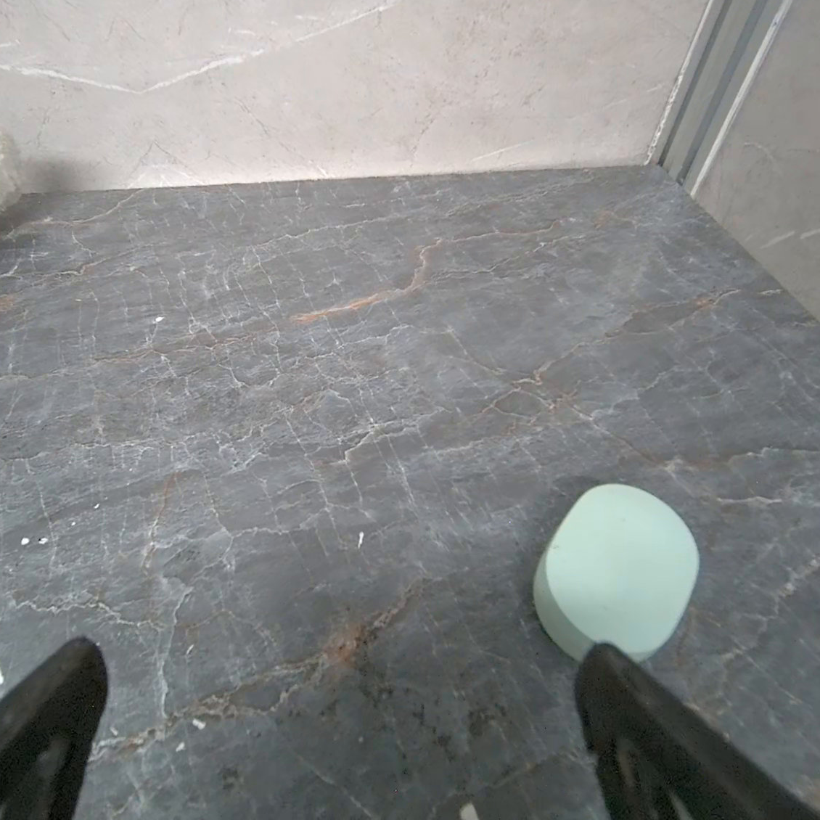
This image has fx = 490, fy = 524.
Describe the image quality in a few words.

Soft, even light; slightly grainy and soft.

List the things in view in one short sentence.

A pale green rounded case-like object, two dark gripper fingers, small white specks, light stone-look walls with a grey corner strip, and part of a pale object at the left edge.

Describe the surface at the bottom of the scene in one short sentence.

It is a dark grey, marble-look surface with white and rusty-brown veins.

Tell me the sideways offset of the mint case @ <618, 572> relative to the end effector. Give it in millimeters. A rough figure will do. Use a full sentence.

The off-center distance of the mint case @ <618, 572> from the gripper centerline is 92 mm to the right.

